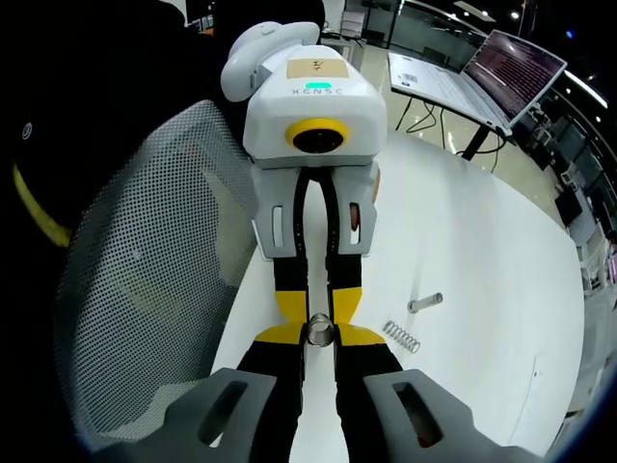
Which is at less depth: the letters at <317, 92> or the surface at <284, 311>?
the letters at <317, 92>
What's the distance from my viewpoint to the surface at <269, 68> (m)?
0.066 m
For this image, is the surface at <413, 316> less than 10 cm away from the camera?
no
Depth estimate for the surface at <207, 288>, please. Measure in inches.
8.3 in
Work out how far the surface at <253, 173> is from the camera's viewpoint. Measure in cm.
12.4 cm
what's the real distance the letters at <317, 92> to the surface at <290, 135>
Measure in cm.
2.2 cm
